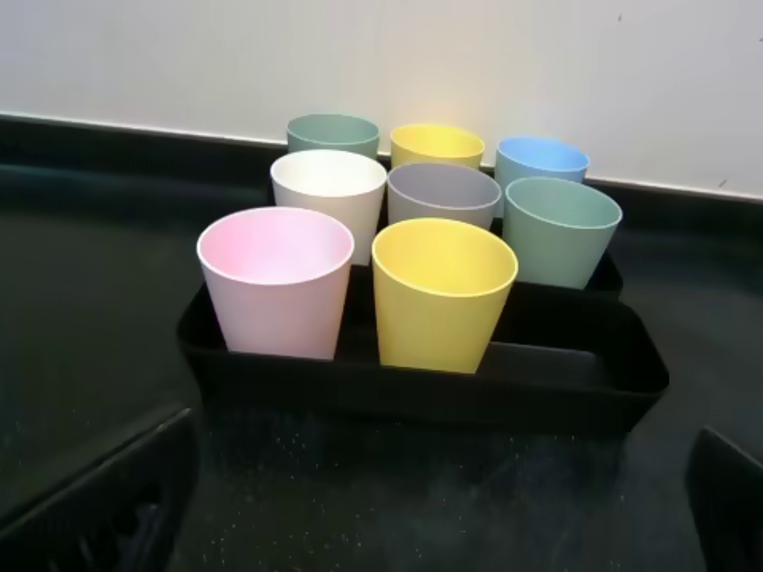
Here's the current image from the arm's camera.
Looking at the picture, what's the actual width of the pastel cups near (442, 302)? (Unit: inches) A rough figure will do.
3 inches.

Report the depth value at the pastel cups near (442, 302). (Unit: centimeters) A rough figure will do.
25 centimeters.

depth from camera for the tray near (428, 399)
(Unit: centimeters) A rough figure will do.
27 centimeters.

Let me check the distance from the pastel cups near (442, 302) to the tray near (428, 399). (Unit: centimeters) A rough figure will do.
6 centimeters.

